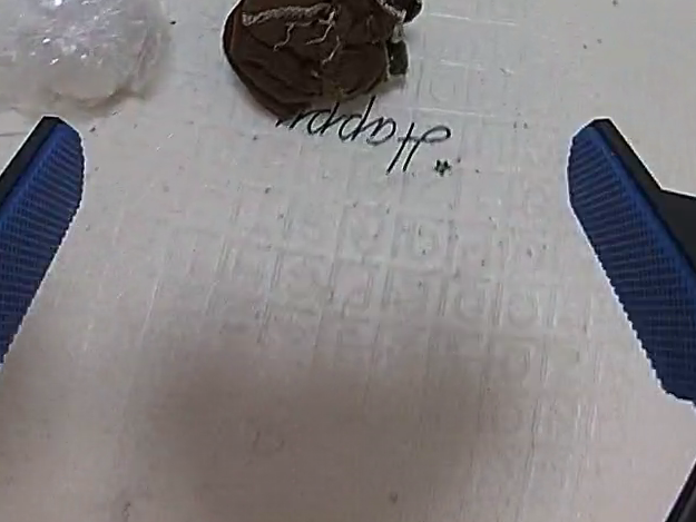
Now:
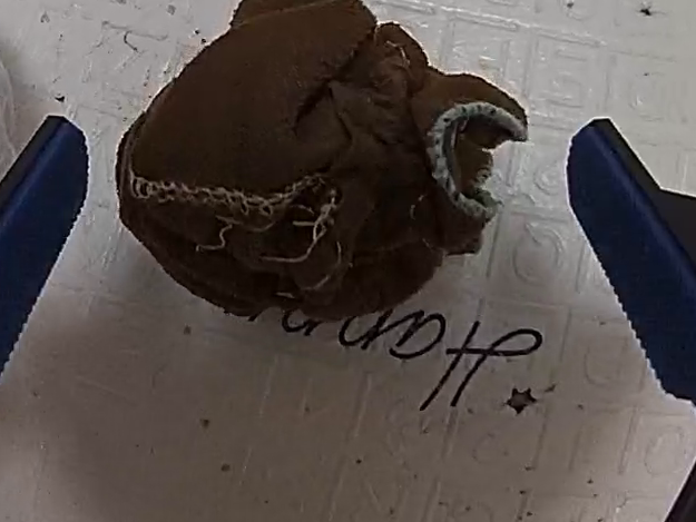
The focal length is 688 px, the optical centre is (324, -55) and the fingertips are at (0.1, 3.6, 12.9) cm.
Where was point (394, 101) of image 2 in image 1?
out of view
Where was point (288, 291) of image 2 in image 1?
[315, 69]
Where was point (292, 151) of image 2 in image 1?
out of view
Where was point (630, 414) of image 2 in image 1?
[509, 176]
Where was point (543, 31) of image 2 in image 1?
out of view
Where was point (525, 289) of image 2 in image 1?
[437, 104]
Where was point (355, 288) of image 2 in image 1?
[346, 64]
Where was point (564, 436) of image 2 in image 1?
[470, 189]
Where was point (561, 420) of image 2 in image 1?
[468, 179]
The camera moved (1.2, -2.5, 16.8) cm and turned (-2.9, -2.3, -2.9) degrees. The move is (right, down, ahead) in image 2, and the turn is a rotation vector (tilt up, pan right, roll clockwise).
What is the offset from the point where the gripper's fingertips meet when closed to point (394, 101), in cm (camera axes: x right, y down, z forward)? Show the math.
Match in image 1: out of view, so can't triangulate
Depth by eye ≈ 11.5 cm
Right of the camera = (x - centre x) * depth / focal length = (394 - 324) * 11.5 / 688 = 1.2 cm
Down from the camera = (y - centre y) * depth / focal length = (101 - (-55)) * 11.5 / 688 = 2.6 cm
Offset = (right, down, depth) - fingertips = (1.2, 2.6, 11.5) - (0.1, 3.6, 12.9) = (1.1, -1.0, -1.4) cm
Would closing now pinch that exact spot? maybe
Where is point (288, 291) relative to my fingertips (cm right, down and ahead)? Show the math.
Match in image 1: (315, 69)
Lens distortion: too large to triangulate
Depth by eye ≈ 11.4 cm
Right of the camera ≈ -0.7 cm
Down from the camera ≈ 6.3 cm
Offset = (right, down, depth) - fingertips = (-0.7, 6.3, 11.4) - (0.1, 3.6, 12.9) = (-0.8, 2.7, -1.5) cm
Would closing now pinch that exact spot? no
